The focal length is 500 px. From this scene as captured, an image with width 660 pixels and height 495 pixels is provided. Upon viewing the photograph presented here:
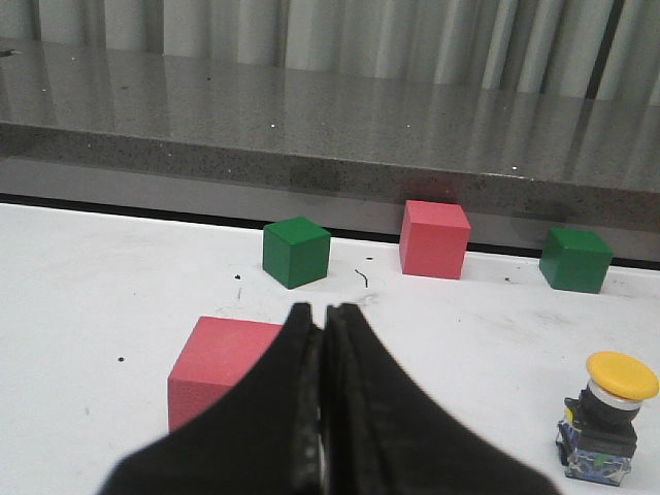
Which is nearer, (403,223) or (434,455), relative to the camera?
(434,455)

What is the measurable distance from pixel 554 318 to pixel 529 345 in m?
0.061

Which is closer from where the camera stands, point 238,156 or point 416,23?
point 238,156

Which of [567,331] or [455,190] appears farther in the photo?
[455,190]

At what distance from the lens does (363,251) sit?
565mm

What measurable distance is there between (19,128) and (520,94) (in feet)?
3.021

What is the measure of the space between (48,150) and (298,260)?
1.063ft

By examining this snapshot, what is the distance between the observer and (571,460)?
0.310 metres

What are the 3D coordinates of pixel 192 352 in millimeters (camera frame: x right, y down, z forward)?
(-82, 75, 299)

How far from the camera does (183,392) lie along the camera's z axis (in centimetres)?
28.2

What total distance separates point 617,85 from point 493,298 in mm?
861

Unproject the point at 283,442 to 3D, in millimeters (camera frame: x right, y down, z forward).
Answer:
(-6, 27, 62)

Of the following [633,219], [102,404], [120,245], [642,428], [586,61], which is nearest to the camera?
[102,404]

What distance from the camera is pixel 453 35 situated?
107.4 centimetres

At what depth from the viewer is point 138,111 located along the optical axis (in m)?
0.653

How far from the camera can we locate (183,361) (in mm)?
291

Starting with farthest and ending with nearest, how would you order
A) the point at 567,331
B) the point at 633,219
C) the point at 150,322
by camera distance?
the point at 633,219 > the point at 567,331 > the point at 150,322

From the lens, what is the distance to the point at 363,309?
462 mm

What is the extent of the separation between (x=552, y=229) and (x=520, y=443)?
0.273 m

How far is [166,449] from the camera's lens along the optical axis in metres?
0.061

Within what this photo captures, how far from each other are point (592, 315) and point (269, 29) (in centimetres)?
89.3

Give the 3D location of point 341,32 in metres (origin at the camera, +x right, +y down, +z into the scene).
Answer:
(0.024, -0.423, 1.117)

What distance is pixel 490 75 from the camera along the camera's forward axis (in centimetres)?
111.3
